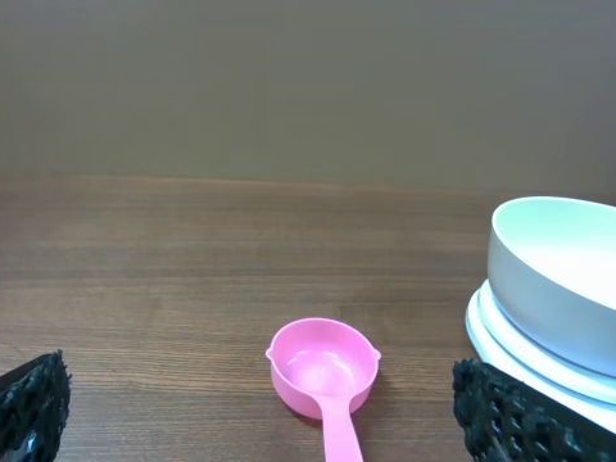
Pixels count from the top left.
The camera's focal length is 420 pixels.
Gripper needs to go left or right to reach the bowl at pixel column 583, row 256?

right

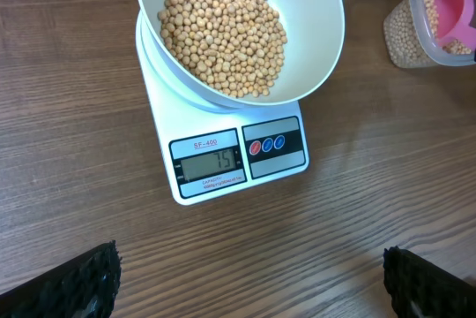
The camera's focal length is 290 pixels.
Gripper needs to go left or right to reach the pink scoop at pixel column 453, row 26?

right

